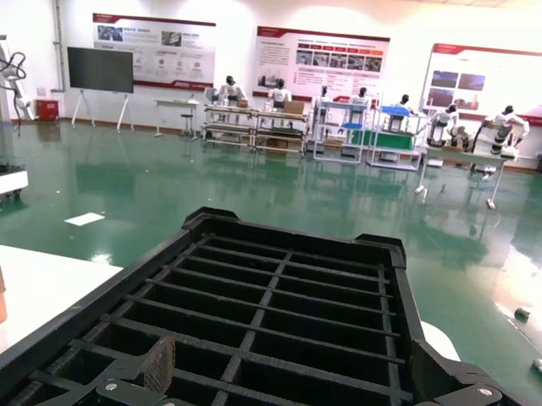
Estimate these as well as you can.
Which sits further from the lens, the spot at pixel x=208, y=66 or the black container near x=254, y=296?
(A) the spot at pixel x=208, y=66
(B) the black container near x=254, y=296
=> A
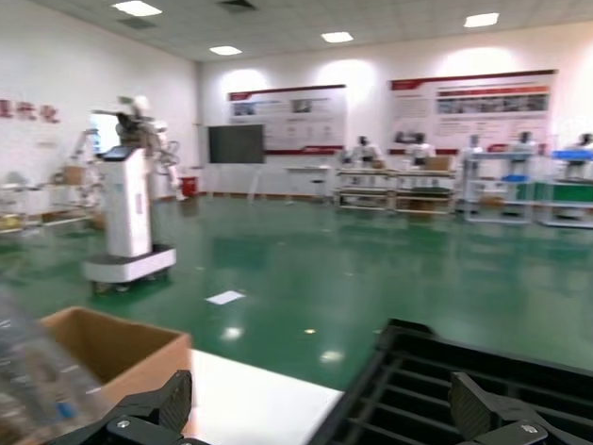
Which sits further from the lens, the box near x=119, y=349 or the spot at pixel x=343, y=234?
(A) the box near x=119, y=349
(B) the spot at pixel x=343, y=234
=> B
